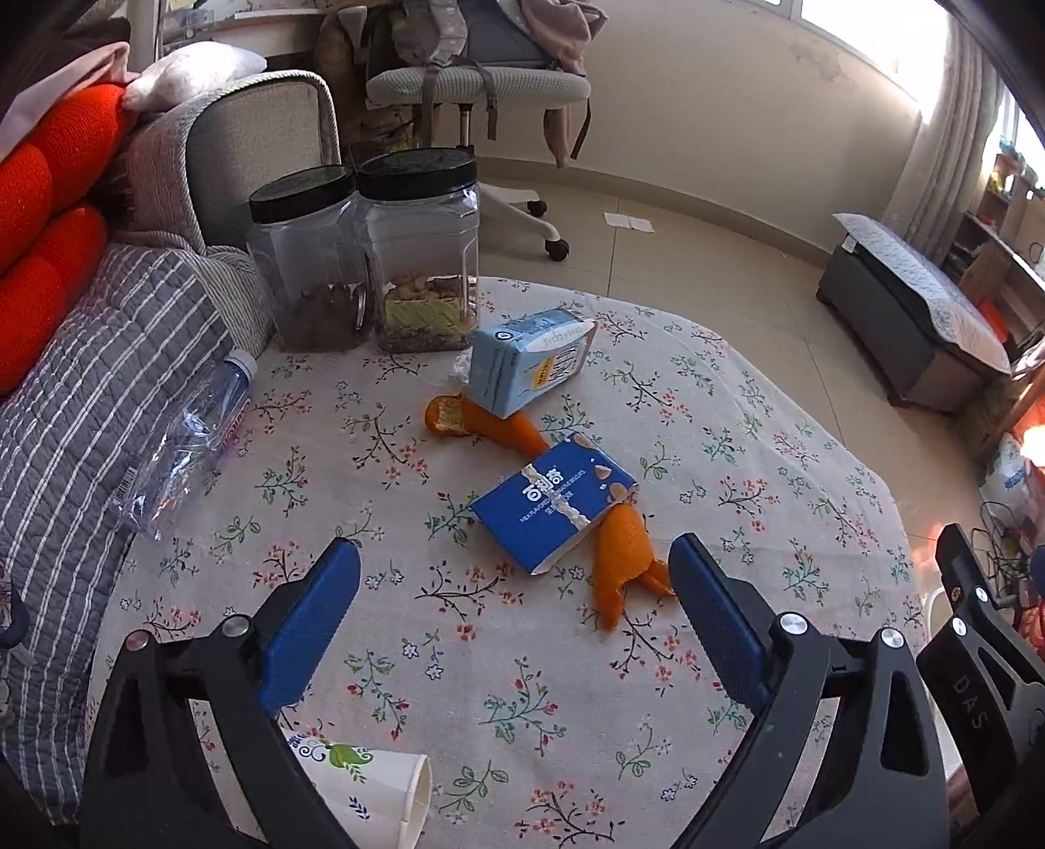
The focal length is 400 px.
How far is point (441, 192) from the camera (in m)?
0.244
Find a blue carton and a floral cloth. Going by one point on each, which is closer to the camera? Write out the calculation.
Blue carton: at (542, 511), depth: about 23.8 cm
Floral cloth: at (560, 732), depth: about 17.2 cm
Depths: 17.2 < 23.8
Closer to the camera: floral cloth
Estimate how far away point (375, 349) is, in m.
0.348
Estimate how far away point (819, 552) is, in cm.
23.5
